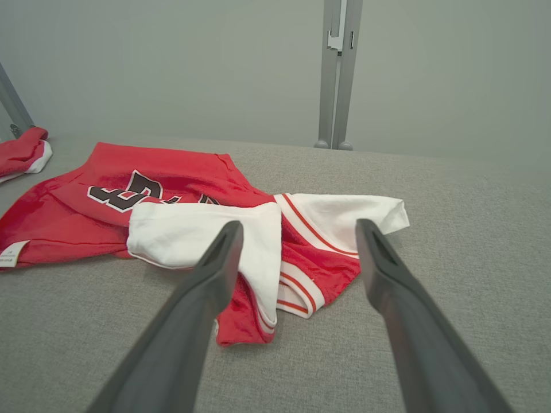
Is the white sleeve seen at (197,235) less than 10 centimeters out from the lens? No.
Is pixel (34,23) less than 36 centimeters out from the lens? No.
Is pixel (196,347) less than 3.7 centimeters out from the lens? No.
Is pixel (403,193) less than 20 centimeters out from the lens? No.
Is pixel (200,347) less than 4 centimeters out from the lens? No.
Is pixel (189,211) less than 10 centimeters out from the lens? No.
